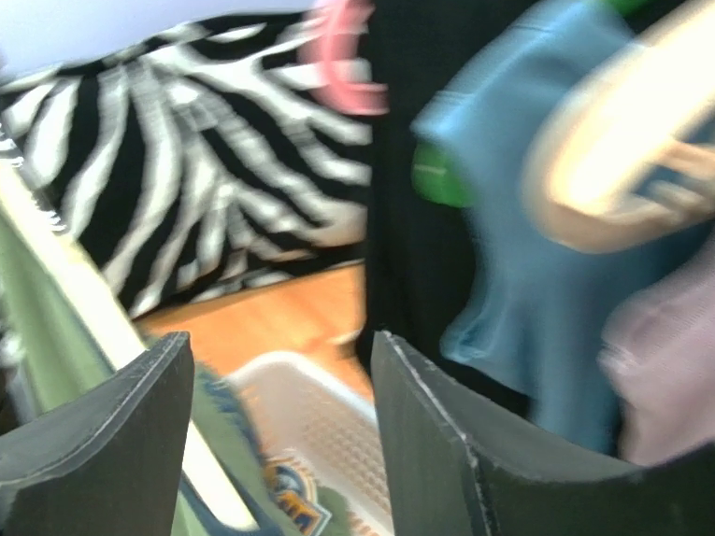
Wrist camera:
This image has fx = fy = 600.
- how far apart the surface at (682, 89) and the surface at (292, 41)
(Unit: meters) Round it. Leave out the unit.
= 0.69
- Are the camera and the surface at (292, 41) separated by more than 0.3m? Return a boolean.
= true
- Can you tell me whether the surface at (82, 291) or the surface at (682, 89) is closer to the camera?
= surface at (682, 89)
- How much greater is the camera distance to the surface at (300, 457) than to the surface at (574, 260), in meters? Round it. Leave out the unit.
= 0.29
